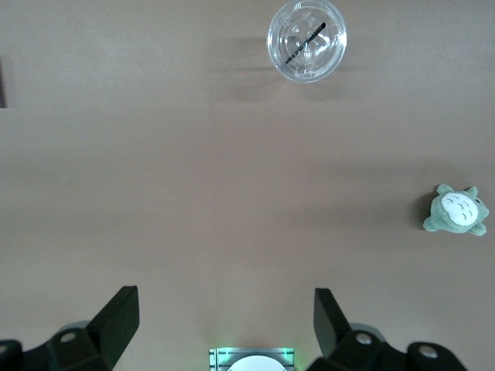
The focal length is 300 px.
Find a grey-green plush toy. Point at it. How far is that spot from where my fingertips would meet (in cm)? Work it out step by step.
Where the fingertips would meet: pixel (229, 295), depth ≈ 16.4 cm
Grey-green plush toy: pixel (458, 210), depth ≈ 52.2 cm
Forward = object depth − fingertip depth = 52.2 − 16.4 = 35.8 cm
Right of the fingertips ≈ 37.8 cm
Down from the fingertips ≈ -1.8 cm
Distance = √(forward² + right² + down²) = √(35.8² + 37.8² + (-1.8)²) = 52.1 cm
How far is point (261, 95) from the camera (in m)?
0.519
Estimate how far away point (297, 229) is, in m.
0.584
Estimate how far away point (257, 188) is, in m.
0.562
